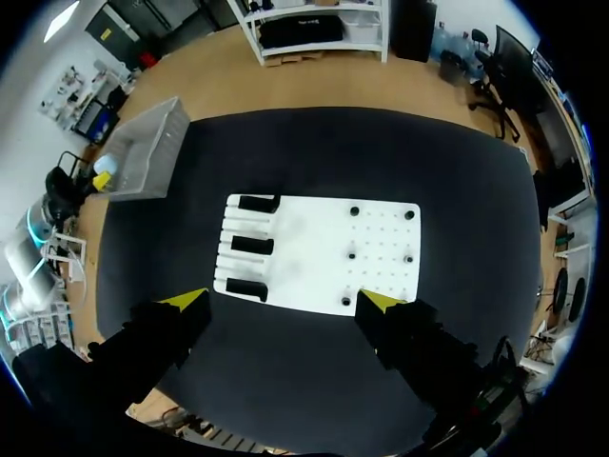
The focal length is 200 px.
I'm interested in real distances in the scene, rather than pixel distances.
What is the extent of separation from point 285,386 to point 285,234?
0.790 feet

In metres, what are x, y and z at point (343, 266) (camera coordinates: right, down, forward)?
(0.069, 0.058, 0.255)

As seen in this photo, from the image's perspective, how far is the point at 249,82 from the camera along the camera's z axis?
4.703 feet

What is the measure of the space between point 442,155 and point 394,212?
0.490 ft

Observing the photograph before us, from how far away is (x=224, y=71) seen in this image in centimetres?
158.6

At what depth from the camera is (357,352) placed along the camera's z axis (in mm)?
226

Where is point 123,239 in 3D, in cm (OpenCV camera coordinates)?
(-43.3, 4.4, 38.5)

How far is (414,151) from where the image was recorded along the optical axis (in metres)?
0.269

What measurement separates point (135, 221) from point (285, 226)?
38.3cm

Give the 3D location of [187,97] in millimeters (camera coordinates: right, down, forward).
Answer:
(-1087, -1313, 1617)

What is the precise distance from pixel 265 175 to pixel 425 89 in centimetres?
161.1

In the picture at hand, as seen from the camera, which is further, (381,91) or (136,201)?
(381,91)

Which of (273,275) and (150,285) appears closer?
(273,275)

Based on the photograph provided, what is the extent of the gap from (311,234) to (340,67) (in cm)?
167.4

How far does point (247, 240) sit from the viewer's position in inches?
10.70

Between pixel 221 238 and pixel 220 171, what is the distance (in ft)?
0.411

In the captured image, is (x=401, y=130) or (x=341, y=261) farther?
(x=401, y=130)

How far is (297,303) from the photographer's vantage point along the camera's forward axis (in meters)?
0.259

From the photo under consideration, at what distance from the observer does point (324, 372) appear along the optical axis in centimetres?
22.9

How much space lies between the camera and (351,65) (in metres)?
1.244

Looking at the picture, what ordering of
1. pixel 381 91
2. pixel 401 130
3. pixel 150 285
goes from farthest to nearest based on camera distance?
pixel 381 91 > pixel 150 285 > pixel 401 130

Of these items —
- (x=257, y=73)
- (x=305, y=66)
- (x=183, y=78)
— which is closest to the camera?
(x=305, y=66)

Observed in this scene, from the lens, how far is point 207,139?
37.6 centimetres
